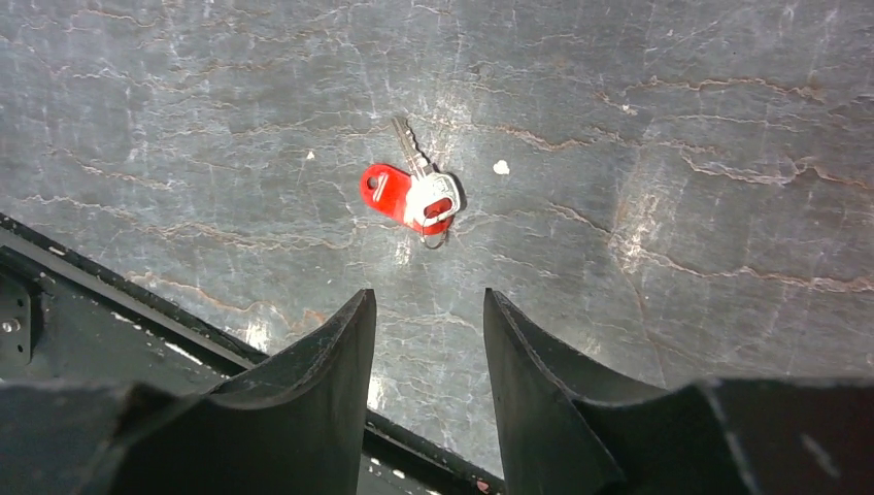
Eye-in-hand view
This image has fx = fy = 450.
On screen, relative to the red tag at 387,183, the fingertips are lower.
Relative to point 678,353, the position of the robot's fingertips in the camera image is higher.
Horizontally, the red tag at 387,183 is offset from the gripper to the left.
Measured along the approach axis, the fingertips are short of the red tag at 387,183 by 0.078 m.
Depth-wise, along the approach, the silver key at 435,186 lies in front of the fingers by 0.072 m.
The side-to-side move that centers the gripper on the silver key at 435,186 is 0.003 m to the right.
